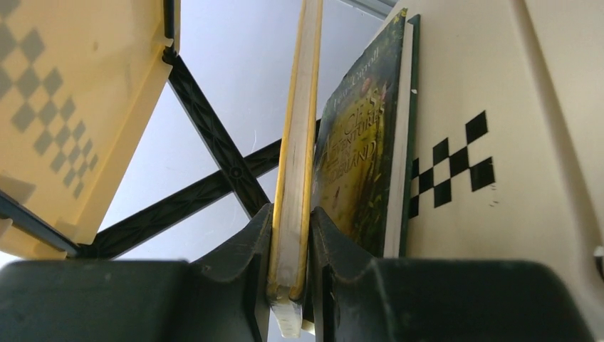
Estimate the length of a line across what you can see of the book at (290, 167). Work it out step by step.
Actual size ≈ 1.4 cm
Opposite edges: (278, 166), (311, 169)
Size in pixels = √((311 − 278)² + (169 − 166)²) = 33 px
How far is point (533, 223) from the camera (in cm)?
10.2
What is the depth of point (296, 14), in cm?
52.7
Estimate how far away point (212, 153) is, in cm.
31.3
